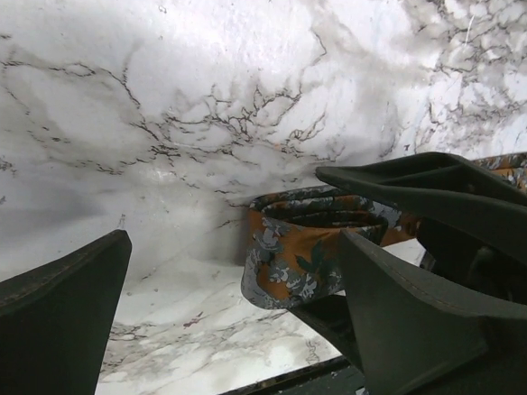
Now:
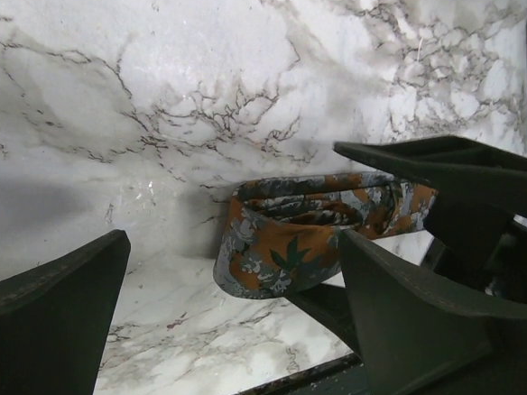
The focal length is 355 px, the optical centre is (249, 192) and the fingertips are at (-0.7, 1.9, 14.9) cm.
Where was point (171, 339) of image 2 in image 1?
[188, 336]
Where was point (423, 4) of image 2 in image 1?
out of view
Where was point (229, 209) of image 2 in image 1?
[245, 217]
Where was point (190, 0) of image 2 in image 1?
out of view
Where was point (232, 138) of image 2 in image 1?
[249, 141]
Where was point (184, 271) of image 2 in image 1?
[200, 274]
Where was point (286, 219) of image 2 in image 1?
[310, 225]
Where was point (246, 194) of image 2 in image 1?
[266, 205]
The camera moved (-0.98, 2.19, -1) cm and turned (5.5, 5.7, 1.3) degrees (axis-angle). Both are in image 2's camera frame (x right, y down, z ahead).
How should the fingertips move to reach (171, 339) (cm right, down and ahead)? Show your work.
In image 1: (188, 336)
Lens distortion: small
With the camera's turn undone = (188, 336) rotated by (-5.5, -5.7, -1.3) degrees = (151, 383)
Disparity in y = 383 - 339 = 44 px
Pixels from centre = 383 - 192 = 191 px
Depth = (focal length × move down - pixels from centre × move ahead) / disparity = (355 × 2.19 - 191 × (-1)) / 44 = (777.45 - (-191)) / 44 = 968.45 / 44 = 22.0 cm
Right of the camera = (x - centre x) × depth / focal length = (171 - 249) × 22.0 / 355 = -4.8 cm
Down from the camera = (y - centre y) × depth / focal length = (339 - 192) × 22.0 / 355 = 9.1 cm
Offset = (right, down, depth) - fingertips = (-4.8, 9.1, 22.0) - (-0.7, 1.9, 14.9) = (-4.1, 7.2, 7.1) cm
Between the fingers? no
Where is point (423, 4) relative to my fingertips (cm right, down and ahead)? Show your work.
In image 1: out of view, so can't triangulate
Estimated depth ≈ 27.6 cm
Right of the camera ≈ 13.8 cm
Down from the camera ≈ -14.8 cm
Offset = (right, down, depth) - fingertips = (13.8, -14.8, 27.6) - (-0.7, 1.9, 14.9) = (14.5, -16.7, 12.7) cm
Between the fingers? no
